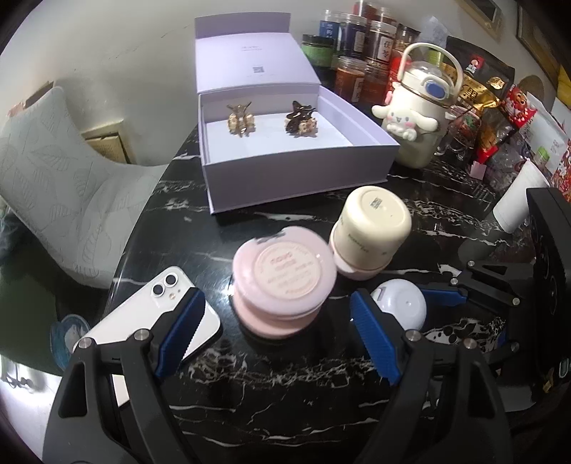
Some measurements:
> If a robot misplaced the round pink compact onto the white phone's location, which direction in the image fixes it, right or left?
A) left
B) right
B
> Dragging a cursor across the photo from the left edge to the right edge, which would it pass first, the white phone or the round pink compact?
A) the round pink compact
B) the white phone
B
